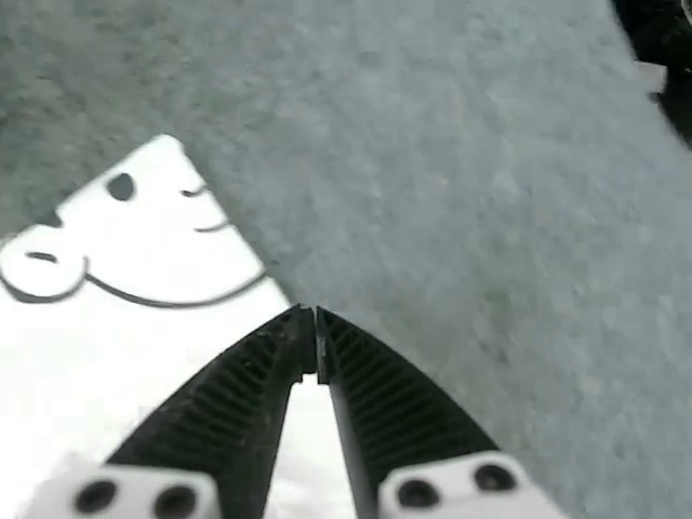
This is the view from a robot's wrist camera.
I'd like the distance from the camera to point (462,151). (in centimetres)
Approximately 23.5 cm
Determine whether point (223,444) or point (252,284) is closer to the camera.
Point (223,444)
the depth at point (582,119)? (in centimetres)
Approximately 25.4 cm
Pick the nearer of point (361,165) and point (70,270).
Point (70,270)
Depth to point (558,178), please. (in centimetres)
Approximately 25.2 cm
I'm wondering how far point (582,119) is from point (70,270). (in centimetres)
Approximately 24.8 cm
